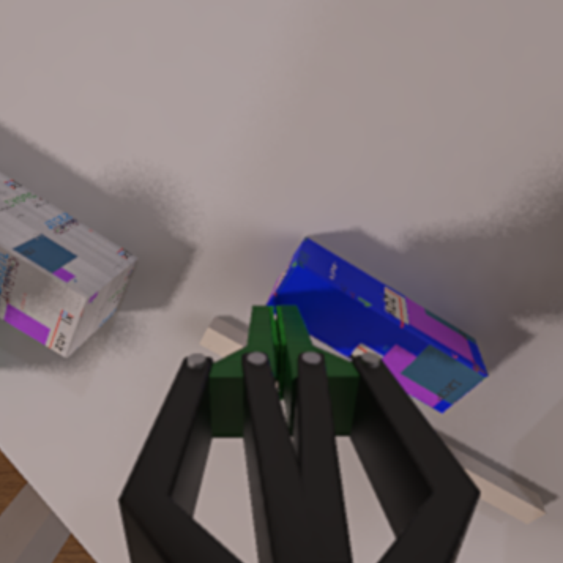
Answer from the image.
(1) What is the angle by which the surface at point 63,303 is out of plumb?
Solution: 90°.
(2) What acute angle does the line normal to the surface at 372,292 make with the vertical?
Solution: 90°.
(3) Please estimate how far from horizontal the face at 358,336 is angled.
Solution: 0°.
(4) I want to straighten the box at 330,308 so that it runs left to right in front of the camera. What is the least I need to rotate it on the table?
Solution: 29°.
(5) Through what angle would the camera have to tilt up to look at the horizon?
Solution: 61°.
